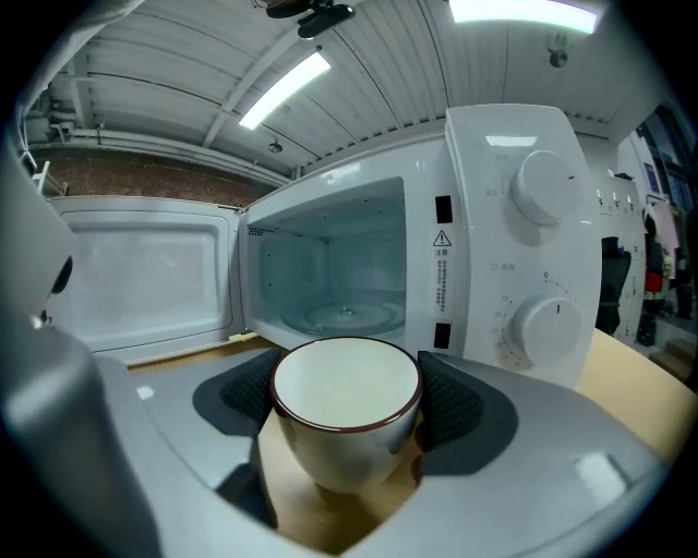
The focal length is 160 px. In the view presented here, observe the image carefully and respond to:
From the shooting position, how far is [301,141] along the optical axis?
2.11 metres

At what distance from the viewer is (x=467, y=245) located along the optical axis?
0.09 meters

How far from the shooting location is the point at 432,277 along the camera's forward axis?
121 millimetres

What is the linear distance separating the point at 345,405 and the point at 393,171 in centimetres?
16.7

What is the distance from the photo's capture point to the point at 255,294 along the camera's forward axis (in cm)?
28.8

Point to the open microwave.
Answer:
(513, 271)

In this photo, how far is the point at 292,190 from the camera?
0.20 meters

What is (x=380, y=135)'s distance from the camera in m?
2.04

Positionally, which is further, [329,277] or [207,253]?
[329,277]

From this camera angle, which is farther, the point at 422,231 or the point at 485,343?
the point at 422,231

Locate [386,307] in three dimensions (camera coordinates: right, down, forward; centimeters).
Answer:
(7.4, 6.4, 33.1)

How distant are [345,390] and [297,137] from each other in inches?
119.54

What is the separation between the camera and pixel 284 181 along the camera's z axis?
9.079ft

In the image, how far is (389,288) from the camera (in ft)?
1.34

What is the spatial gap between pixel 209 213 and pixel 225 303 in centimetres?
15.6

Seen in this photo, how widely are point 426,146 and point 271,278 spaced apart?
33.0 cm

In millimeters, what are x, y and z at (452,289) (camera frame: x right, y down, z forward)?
(76, 9, 112)

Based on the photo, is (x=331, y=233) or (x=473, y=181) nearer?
(x=473, y=181)

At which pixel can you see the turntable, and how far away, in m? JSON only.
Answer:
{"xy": [350, 315], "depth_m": 0.300}
